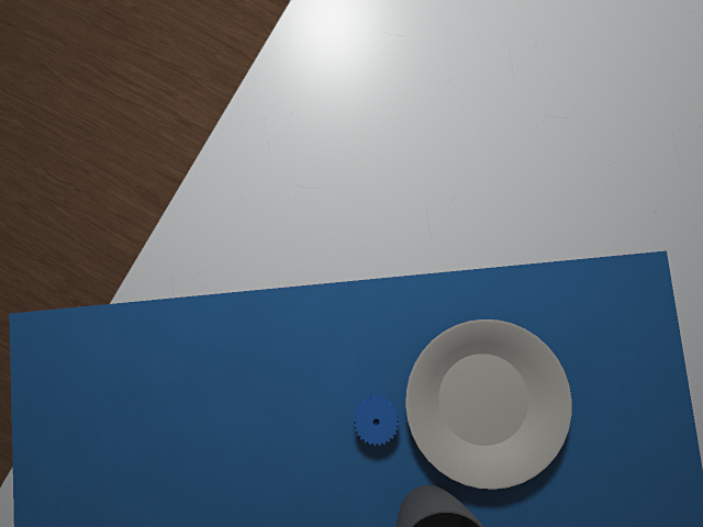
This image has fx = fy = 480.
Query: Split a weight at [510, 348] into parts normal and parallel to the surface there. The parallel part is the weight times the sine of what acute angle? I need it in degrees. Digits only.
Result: 29
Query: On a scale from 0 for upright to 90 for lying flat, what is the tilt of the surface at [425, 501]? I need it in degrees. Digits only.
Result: 6
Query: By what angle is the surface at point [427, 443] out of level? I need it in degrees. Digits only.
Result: 31
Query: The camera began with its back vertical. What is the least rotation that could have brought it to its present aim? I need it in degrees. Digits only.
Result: 84
